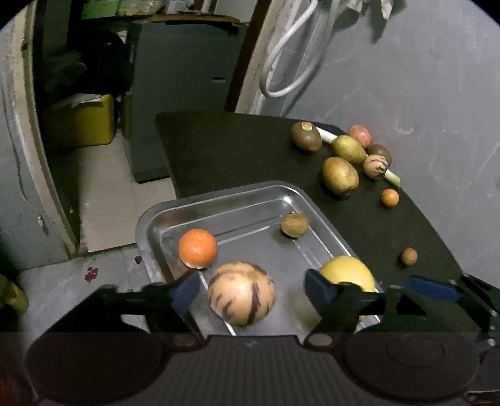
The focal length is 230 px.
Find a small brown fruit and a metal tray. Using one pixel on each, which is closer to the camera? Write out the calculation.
Small brown fruit: pixel (294, 224), depth ≈ 23.7 cm
Metal tray: pixel (250, 193), depth ≈ 26.4 cm
Depths: 23.7 < 26.4
Closer to the camera: small brown fruit
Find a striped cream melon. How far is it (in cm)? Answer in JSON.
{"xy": [240, 293], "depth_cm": 14.9}
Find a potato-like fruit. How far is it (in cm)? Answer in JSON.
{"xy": [339, 175], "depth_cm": 30.2}
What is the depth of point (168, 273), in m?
0.18
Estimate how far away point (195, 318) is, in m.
0.17
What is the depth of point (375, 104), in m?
0.47
